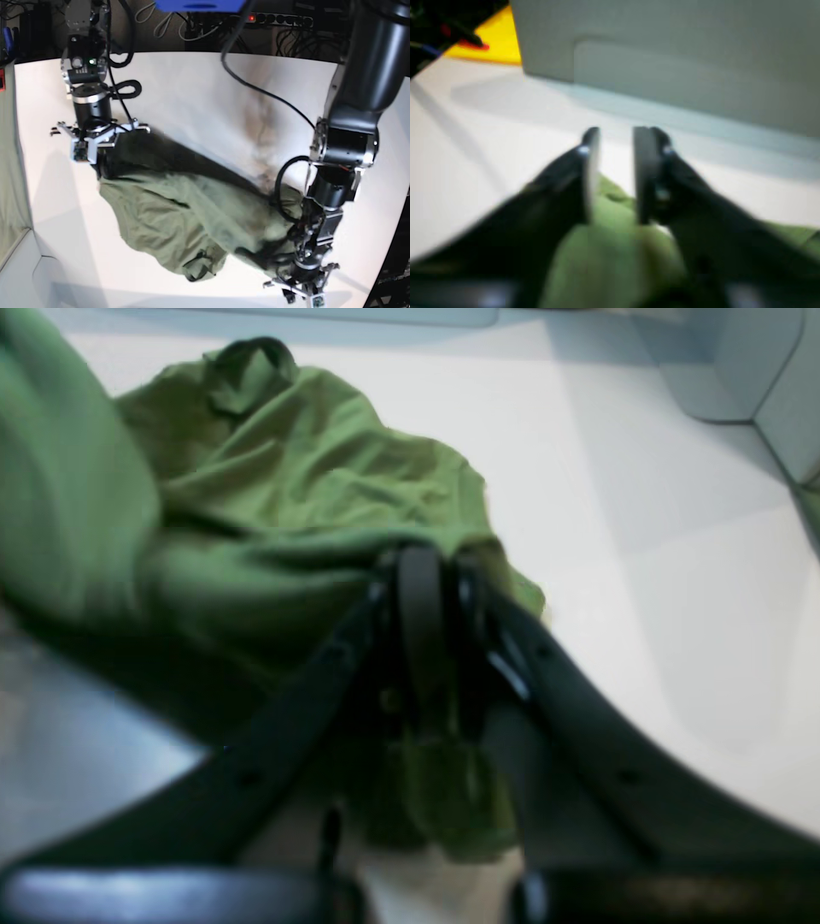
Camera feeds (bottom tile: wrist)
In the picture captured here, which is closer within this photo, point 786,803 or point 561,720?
point 561,720

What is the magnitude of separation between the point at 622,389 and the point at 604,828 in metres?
0.508

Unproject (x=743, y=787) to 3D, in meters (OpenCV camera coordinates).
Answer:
(0.180, 0.093, 0.239)

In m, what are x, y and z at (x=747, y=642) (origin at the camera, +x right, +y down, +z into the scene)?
(0.221, 0.017, 0.289)

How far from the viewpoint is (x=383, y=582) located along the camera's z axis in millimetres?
103

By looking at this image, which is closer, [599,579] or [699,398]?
[599,579]

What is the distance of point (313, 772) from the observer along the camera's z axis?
0.064 metres

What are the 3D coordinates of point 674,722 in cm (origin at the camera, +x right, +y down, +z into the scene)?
(15.3, 6.2, 26.0)

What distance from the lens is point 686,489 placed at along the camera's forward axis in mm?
369

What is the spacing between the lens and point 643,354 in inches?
19.40

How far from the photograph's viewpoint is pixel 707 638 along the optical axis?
29.0cm

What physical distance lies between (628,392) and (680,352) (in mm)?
113

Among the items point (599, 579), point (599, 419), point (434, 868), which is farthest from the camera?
point (599, 419)

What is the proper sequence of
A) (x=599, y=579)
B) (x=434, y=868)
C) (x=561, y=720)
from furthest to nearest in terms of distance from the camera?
(x=599, y=579) → (x=434, y=868) → (x=561, y=720)

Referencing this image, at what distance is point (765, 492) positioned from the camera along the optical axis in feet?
1.210

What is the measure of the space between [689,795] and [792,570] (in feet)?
1.215

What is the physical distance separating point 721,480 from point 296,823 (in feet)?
1.458

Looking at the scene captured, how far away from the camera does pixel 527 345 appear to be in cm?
49.8

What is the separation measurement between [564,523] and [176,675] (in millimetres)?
276

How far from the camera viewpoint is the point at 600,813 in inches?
2.11

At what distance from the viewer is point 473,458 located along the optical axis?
39.0 centimetres

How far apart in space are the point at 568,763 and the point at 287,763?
0.037 meters

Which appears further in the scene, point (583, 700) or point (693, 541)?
point (693, 541)
